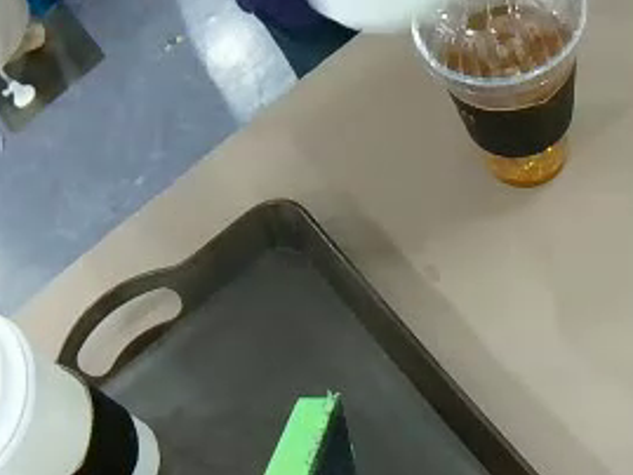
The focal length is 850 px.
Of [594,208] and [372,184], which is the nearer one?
[594,208]

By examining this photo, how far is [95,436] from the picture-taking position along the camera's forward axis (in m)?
0.45

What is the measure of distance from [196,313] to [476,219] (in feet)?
0.65

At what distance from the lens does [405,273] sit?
1.771 feet

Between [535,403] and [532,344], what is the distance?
0.04 meters

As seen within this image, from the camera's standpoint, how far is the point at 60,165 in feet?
6.19

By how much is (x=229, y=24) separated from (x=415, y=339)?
153.7 cm

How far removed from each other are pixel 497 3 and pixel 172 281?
0.914ft

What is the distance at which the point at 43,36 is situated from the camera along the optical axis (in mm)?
2069

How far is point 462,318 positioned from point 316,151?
165mm

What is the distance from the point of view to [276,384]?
536 millimetres

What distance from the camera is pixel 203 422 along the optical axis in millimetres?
539

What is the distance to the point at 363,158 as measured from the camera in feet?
1.92

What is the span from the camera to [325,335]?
0.54 meters

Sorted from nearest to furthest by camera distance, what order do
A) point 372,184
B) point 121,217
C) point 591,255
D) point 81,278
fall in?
1. point 591,255
2. point 372,184
3. point 81,278
4. point 121,217

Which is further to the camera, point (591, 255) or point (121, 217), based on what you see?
point (121, 217)

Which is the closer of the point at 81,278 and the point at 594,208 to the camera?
the point at 594,208

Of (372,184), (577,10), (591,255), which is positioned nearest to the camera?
(577,10)

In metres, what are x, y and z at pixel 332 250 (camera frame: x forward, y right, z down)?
(0.532, 0.010, 0.008)

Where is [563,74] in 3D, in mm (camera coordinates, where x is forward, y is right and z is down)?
(427, 129, -85)

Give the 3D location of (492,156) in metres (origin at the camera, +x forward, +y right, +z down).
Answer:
(0.503, 0.106, -0.048)

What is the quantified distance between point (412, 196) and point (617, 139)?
0.461 ft

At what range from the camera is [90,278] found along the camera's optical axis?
615 mm
